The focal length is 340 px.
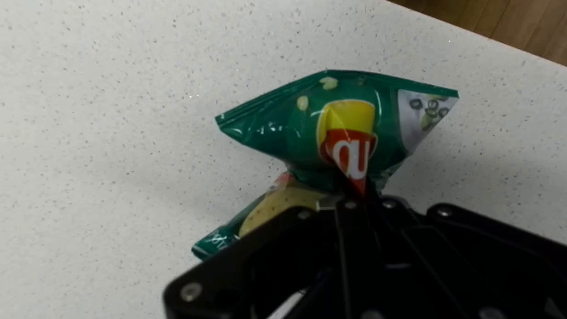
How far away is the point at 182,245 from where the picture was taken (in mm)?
383

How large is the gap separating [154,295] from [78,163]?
7.05 inches

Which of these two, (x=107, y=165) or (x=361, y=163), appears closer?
(x=361, y=163)

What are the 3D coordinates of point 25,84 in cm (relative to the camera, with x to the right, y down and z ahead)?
(-25.4, -7.4, 33.5)

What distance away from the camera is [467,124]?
1.015 feet

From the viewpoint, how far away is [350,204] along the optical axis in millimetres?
124

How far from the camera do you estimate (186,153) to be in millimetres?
345

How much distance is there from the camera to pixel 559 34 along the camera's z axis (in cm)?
107.6

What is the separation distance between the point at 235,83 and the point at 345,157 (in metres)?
0.198

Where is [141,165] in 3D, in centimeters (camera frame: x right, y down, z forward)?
(-14.9, 0.6, 35.4)

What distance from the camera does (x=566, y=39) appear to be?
1.080m

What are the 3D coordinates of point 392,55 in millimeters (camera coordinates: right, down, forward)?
(97, -93, 295)

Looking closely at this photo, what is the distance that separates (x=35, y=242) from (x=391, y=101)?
43.6 cm

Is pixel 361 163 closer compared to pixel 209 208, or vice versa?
pixel 361 163

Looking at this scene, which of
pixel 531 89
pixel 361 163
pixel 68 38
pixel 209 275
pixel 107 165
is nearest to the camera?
pixel 209 275

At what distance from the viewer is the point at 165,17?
302 millimetres

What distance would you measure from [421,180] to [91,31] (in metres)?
0.345

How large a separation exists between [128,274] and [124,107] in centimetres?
20.1

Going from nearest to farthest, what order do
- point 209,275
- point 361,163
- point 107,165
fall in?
point 209,275 → point 361,163 → point 107,165

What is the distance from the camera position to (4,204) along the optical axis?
1.261ft

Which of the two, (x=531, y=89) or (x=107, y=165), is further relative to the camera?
(x=107, y=165)

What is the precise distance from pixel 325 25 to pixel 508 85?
172mm

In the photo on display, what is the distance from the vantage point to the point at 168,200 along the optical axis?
1.197 ft
